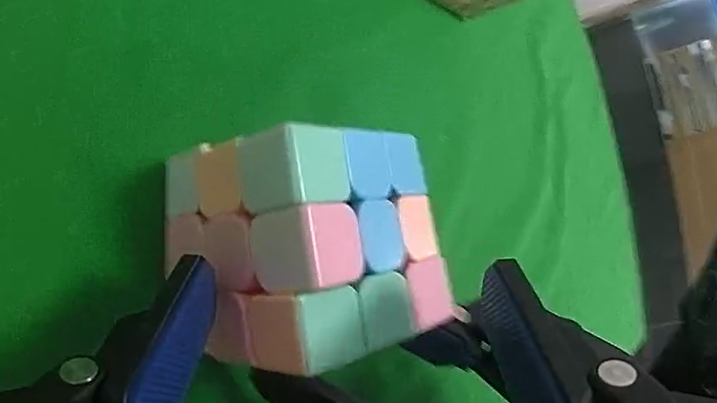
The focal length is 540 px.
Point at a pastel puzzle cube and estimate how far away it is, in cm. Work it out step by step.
Position in the image: (313, 226)
Endpoints: (273, 128), (329, 369)
Span in pixels = √((329 − 273)² + (369 − 128)²) = 247 px
True span ≈ 5.6 cm
Distance = focal length × true span ÷ span in pixels = 540 × 5.6 ÷ 247 = 12.2 cm
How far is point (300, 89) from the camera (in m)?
0.22
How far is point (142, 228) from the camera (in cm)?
14.8
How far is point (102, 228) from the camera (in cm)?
13.9
